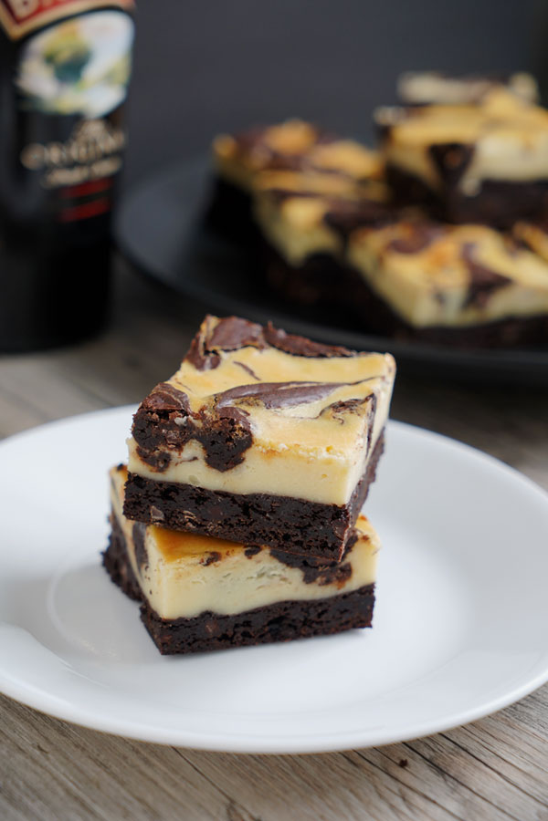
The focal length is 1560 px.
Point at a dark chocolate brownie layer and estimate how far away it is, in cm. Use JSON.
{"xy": [251, 514], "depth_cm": 36.3}
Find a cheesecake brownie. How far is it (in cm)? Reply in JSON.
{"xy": [235, 586], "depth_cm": 36.6}
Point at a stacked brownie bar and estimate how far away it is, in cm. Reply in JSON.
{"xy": [252, 492], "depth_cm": 36.2}
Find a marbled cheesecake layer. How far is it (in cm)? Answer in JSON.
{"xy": [264, 415], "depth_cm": 36.0}
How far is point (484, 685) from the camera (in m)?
0.337
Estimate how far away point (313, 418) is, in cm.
36.2
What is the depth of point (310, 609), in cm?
37.3
